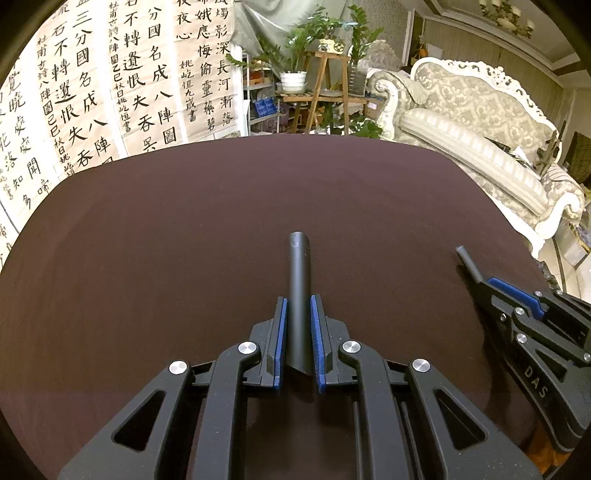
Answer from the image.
Along the viewing direction, how far away is the spot at pixel x=205, y=298? Round it. Reply in plain English. -> 13 cm from the camera.
Where along the depth axis is the spot at pixel x=354, y=164, counting from the camera? Round it. Reply in plain English. -> Approximately 25 cm.
Tell me how far into the scene the spot at pixel x=303, y=188 sits, measured from the camera. Round it. Reply in plain English. -> It's 21 cm away.
